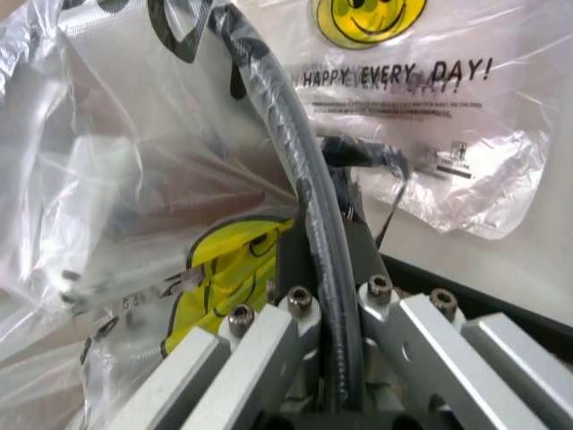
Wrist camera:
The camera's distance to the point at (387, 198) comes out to 371 mm.
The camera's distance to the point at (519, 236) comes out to 362 mm.
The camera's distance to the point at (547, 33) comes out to 217 mm.
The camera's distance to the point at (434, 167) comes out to 314 mm.
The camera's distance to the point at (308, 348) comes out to 86 mm.
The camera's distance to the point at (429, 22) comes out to 270 mm.
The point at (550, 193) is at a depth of 319 mm.
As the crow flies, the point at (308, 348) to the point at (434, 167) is 286 mm.
